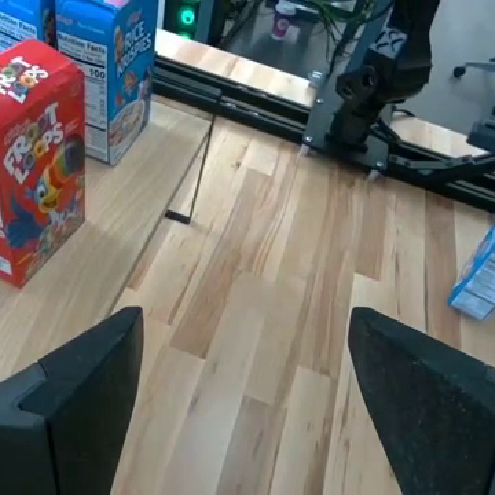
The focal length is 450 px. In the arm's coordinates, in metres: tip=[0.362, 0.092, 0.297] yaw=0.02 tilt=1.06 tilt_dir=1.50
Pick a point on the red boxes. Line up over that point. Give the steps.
Red boxes: pixel (4, 157)
Where the gripper would land: below the picture
Gap right in the picture ≈ -0.099 m
Gap up in the picture ≈ 0.109 m
Picture right, in the arm's axes = (cos(yaw), sin(yaw)) = (cos(0.02), sin(0.02)) = (1.000, 0.020)
Picture up, in the arm's axes = (-sin(yaw), cos(yaw)) = (-0.020, 1.000)
Move = gap right × picture right + gap up × picture up = -0.099 × (1.000, 0.020) + 0.109 × (-0.020, 1.000) = (-0.101, 0.107) m
Target = tip + move = (0.362, 0.092) + (-0.101, 0.107) = (0.261, 0.199) m
Length of the move = √((-0.101)² + 0.107²) = 0.147 m
Lined up before the move (within 0.02 m)? 0.147 ≥ 0.02, so no
